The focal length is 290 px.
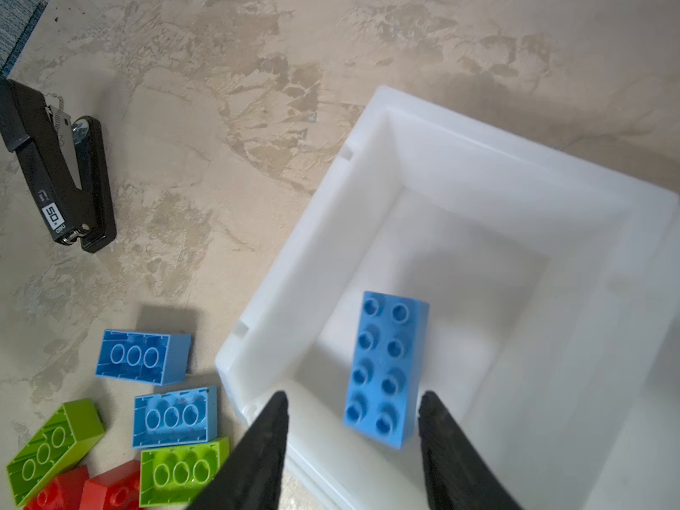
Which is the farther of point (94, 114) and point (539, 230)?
point (94, 114)

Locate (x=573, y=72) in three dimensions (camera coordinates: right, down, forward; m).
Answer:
(0.156, -0.114, 0.182)

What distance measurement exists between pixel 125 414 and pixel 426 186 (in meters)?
0.278

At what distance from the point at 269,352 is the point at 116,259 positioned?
21.5 centimetres

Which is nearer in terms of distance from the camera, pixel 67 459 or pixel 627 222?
pixel 627 222

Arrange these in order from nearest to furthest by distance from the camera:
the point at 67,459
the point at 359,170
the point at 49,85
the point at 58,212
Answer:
the point at 359,170 → the point at 67,459 → the point at 58,212 → the point at 49,85

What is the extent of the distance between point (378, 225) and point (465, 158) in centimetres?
7.5

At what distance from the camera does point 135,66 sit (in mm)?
329

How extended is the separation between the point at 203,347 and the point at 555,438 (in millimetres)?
221

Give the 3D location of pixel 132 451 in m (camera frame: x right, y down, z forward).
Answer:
(-0.156, 0.139, 0.227)

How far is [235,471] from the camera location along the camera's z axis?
66 mm

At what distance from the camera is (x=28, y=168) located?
10.10 inches

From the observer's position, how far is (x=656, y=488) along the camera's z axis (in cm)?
12.9

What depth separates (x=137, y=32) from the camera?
342 mm

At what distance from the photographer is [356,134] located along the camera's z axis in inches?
5.18

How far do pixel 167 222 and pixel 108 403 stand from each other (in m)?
0.145

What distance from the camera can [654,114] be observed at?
0.162 metres

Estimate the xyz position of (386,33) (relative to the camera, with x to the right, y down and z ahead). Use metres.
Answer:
(0.039, -0.173, 0.235)

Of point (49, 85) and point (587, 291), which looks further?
point (49, 85)

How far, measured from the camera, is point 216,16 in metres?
0.306

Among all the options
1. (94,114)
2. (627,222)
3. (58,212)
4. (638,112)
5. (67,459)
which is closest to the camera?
(627,222)

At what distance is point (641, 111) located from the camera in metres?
0.165

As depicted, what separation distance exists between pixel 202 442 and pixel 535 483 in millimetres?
194
